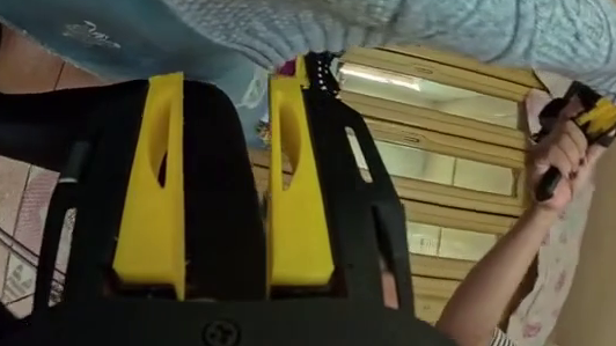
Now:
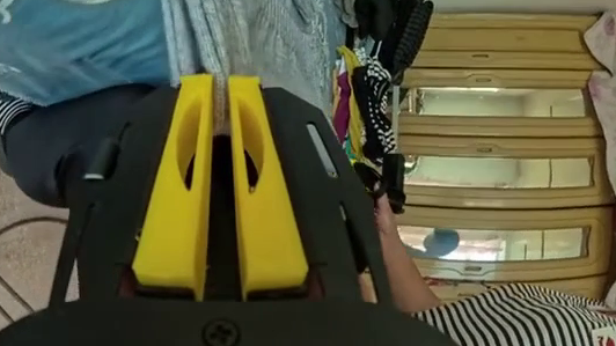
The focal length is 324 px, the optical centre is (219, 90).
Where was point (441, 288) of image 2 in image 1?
hidden
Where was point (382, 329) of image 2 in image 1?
on the gripper
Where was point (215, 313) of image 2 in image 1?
on the gripper
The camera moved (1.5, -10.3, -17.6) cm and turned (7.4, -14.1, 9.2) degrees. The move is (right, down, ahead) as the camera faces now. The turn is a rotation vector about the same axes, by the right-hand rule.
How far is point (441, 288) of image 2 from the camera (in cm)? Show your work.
Match in image 1: hidden, so can't triangulate
Estimated depth ≈ 137.4 cm
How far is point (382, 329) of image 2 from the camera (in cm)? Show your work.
Match in image 1: it moves with the camera, so can't triangulate
Estimated depth ≈ 4.6 cm
